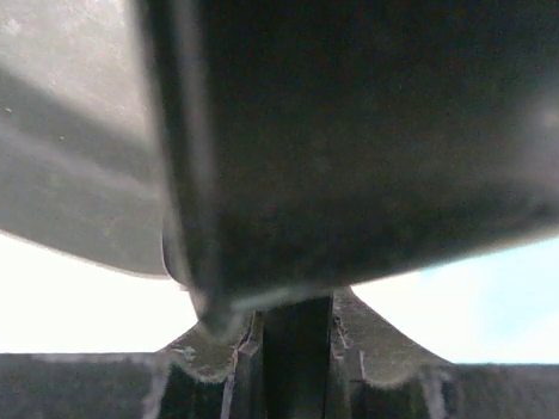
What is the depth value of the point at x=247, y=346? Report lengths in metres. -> I'd estimate 0.086 metres.
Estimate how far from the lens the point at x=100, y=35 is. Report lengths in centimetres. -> I'd estimate 19.5 centimetres.
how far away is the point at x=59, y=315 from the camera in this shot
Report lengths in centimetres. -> Estimated at 24.0 centimetres.
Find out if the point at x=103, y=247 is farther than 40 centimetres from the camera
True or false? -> false
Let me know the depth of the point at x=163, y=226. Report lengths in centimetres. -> About 20.7 centimetres.
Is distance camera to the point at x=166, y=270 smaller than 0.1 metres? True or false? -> false
